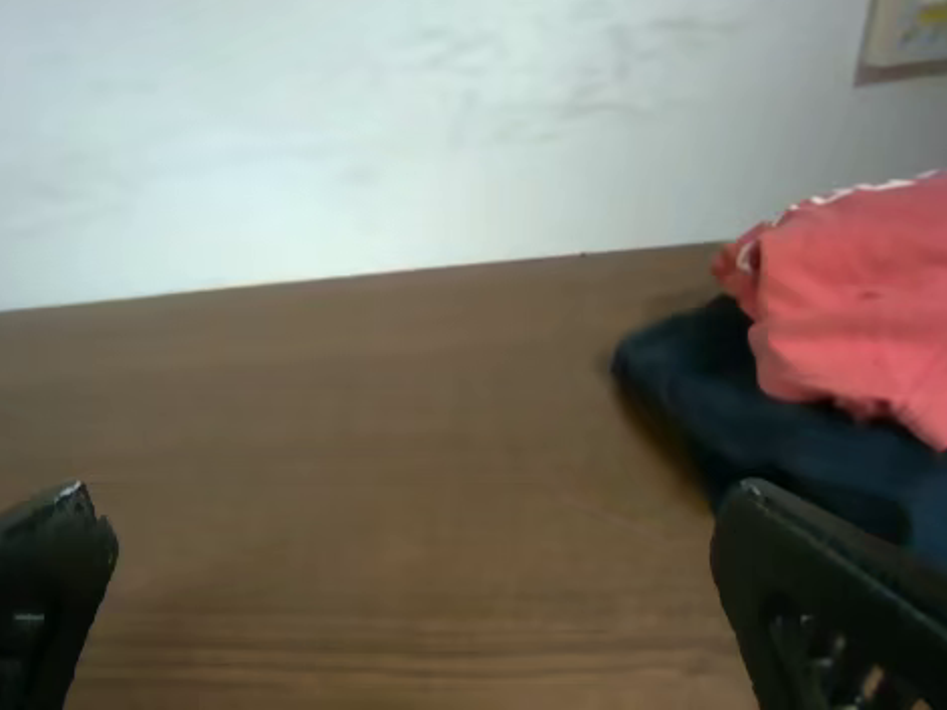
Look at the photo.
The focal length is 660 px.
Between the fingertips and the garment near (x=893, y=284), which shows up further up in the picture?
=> the garment near (x=893, y=284)
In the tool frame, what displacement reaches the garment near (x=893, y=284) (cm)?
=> 21.9 right, 2.5 down, 20.9 forward
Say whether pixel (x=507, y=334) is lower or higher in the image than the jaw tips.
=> higher
